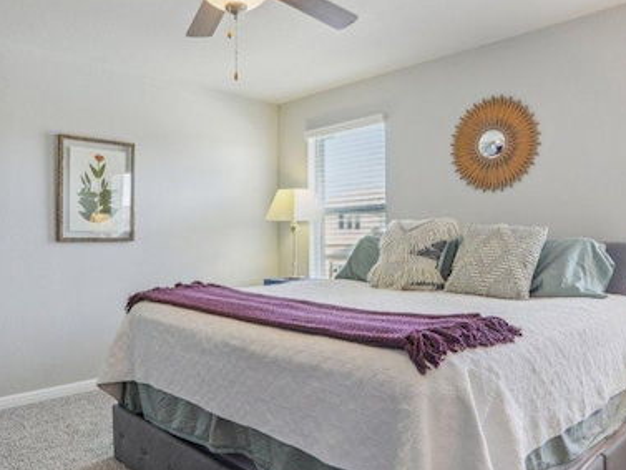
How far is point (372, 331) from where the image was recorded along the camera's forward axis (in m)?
1.47

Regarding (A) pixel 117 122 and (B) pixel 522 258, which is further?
(A) pixel 117 122

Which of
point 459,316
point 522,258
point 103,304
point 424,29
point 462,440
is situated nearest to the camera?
point 462,440

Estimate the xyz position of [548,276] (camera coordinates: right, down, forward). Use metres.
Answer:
(1.20, 0.21, 2.52)

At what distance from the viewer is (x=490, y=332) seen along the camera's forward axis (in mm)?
1480

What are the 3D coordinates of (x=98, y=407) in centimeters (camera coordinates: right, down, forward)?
(-141, 114, 334)

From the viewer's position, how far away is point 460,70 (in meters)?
3.54

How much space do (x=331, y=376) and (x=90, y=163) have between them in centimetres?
304

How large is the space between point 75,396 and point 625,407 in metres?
3.40

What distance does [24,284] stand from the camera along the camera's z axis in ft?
11.4

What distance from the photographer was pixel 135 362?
2.31 metres

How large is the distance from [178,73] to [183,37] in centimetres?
77

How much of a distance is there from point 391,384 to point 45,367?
3146 millimetres

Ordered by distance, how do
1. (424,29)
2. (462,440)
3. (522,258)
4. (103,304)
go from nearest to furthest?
1. (462,440)
2. (522,258)
3. (424,29)
4. (103,304)

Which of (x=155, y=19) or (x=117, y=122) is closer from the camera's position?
(x=155, y=19)

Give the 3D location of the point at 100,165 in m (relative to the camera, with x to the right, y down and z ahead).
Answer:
(-1.57, -0.51, 3.80)

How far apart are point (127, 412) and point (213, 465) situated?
0.76m

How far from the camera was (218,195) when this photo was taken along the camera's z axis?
4.51m

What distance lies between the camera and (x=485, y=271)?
2.62 meters

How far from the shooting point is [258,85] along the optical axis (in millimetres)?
4369

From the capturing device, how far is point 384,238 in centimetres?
324

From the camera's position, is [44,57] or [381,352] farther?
[44,57]

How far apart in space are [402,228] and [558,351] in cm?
162
